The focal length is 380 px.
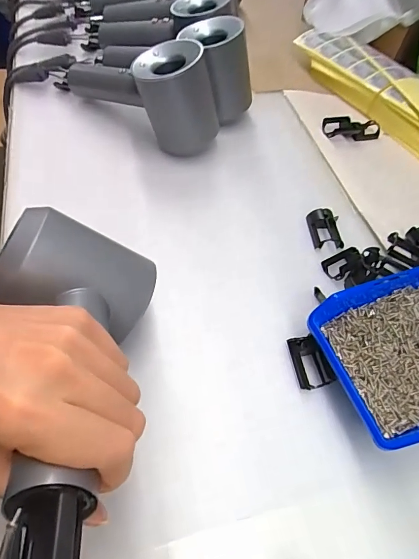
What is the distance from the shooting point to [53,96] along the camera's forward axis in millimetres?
536

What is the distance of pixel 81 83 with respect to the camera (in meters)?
0.50

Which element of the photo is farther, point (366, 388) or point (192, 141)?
point (192, 141)

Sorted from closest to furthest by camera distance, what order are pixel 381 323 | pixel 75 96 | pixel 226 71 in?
pixel 381 323 → pixel 226 71 → pixel 75 96

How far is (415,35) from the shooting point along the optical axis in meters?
0.63

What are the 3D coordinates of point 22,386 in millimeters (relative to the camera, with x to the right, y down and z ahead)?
(-75, 43, 155)

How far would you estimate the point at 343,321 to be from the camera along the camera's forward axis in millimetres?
302

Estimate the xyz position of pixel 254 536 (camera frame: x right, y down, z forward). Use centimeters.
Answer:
(2.9, 16.8, 25.1)

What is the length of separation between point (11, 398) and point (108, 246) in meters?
0.15

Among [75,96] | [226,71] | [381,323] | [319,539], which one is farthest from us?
[75,96]

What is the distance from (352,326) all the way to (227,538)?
17.3 centimetres

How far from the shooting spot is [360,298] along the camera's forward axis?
0.30 m

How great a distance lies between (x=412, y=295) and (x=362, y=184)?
0.24m

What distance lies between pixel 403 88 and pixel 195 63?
1.019 ft

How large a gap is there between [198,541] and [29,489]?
14.5 cm

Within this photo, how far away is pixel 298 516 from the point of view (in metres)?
0.26

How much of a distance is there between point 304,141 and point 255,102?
10.0 cm

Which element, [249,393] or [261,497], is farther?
[249,393]

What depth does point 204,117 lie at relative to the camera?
0.42 m

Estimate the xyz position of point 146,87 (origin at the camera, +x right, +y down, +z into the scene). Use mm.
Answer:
(-63, -194, 388)

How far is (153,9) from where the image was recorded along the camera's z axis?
58.1cm

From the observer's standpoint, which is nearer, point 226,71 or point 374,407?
point 374,407

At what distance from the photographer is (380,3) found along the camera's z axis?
0.69 m
